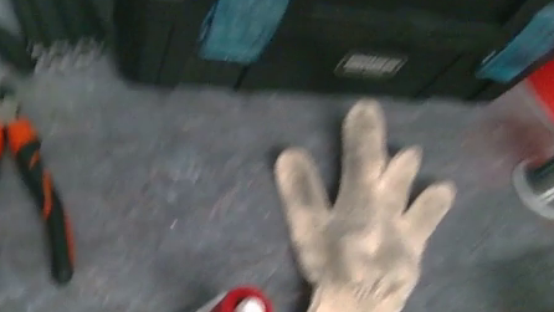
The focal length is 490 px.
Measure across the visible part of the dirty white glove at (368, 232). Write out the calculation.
Physical size ~ 12.7 cm
Endpoints: (280, 196), (421, 255)
Size in pixels = sqrt((421 - 280)**2 + (255 - 196)**2) = 153 px
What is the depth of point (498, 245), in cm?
44.2
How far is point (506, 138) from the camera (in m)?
0.514
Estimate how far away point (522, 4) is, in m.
0.365
